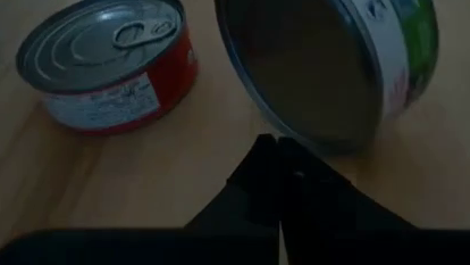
Does the part of the green-labelled tin at (340, 27) lie within pixel columns width / 2 to width?
=> yes
If you cut the photo in half but wanted to keep the part of the green-labelled tin at (340, 27), which half would you throw away, left or right?
=> left
